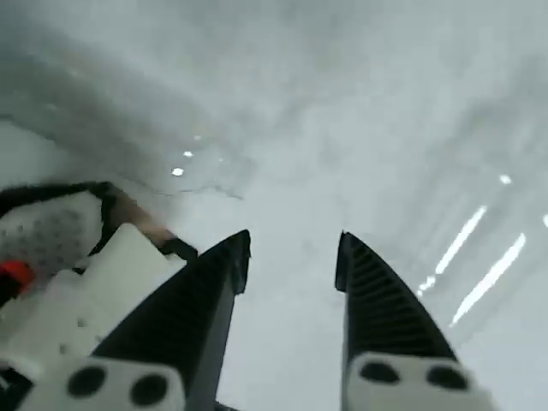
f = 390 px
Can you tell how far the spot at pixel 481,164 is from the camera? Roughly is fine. 188 millimetres from the camera.
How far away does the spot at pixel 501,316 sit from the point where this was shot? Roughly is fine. Roughly 219 millimetres from the viewpoint.
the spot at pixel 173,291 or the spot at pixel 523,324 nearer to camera Looks like the spot at pixel 173,291.
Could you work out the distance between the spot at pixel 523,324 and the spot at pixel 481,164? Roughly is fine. roughly 102 millimetres
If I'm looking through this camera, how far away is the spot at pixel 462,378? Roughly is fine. About 74 millimetres.
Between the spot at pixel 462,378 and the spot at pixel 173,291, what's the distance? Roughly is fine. Close to 71 millimetres.
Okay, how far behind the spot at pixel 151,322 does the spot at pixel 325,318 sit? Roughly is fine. 151 millimetres.
